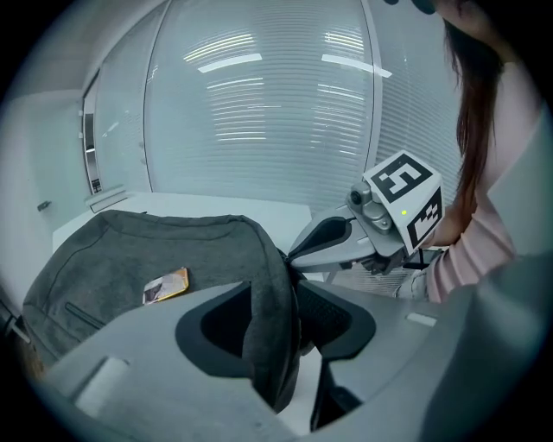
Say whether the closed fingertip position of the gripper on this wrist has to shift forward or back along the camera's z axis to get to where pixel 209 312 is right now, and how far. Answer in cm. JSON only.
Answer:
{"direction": "back", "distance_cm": 5.8}

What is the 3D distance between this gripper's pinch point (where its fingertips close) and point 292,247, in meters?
0.072

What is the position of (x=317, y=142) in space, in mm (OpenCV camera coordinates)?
(155, -282, 427)

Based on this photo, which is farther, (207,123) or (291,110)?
(207,123)

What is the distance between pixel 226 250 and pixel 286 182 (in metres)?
0.393

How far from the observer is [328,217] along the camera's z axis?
175mm

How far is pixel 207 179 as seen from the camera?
551 millimetres

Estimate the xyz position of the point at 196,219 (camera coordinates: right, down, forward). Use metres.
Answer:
(-0.169, 0.001, 0.254)

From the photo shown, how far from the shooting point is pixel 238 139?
1.503 ft

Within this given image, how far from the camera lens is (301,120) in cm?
39.9

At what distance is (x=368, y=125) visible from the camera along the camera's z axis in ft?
1.179

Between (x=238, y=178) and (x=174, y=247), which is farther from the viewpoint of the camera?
(x=238, y=178)

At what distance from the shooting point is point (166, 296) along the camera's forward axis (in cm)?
11.6

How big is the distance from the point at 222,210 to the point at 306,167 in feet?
1.138

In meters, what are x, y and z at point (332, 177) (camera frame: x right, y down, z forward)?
(0.222, -0.164, 0.474)

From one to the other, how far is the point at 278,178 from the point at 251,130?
21.5 centimetres

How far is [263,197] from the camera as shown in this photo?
55.3 cm

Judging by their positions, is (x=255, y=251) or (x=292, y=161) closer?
(x=255, y=251)

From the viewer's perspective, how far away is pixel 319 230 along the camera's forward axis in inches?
6.87

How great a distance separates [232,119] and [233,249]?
0.506 m

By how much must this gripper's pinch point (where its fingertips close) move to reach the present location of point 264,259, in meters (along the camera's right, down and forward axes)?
(-0.021, -0.004, 0.046)

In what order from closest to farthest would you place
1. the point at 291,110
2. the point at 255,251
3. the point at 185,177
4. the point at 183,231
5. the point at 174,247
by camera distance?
1. the point at 255,251
2. the point at 174,247
3. the point at 183,231
4. the point at 291,110
5. the point at 185,177

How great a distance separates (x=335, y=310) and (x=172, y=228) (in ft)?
0.989

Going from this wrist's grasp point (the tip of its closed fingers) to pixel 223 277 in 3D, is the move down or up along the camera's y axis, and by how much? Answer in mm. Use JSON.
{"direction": "down", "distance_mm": 24}

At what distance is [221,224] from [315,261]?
0.609ft

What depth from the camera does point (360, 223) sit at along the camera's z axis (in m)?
0.138

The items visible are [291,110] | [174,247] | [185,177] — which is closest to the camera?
[174,247]
